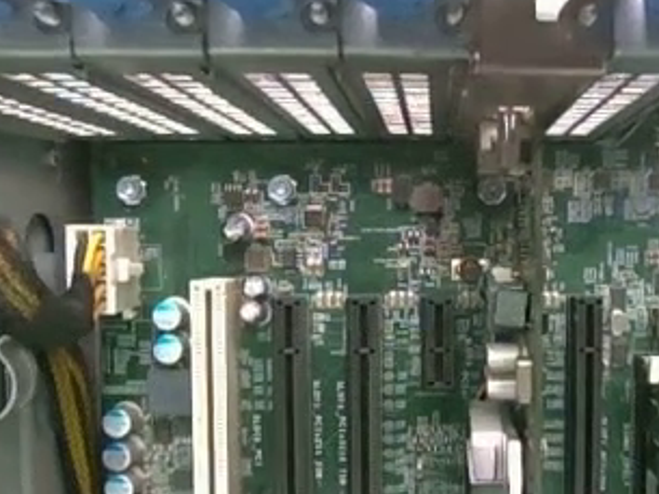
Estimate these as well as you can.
How far from pixel (238, 95) is pixel (260, 423)? [mm] 108
Given 73 mm, is pixel (238, 95) nearer the camera than that? (Y/N) N.
For this image, determine the depth of pixel (260, 423). [mm] 245
Would you say pixel (631, 393) sits under 600 mm away from the camera? (Y/N) Y.
Find the depth of pixel (16, 117). [mm] 198
Measure how far pixel (463, 236) and pixel (631, 393) are from each other. [mm] 66
For this image, determine the depth of pixel (595, 197). [mm] 233
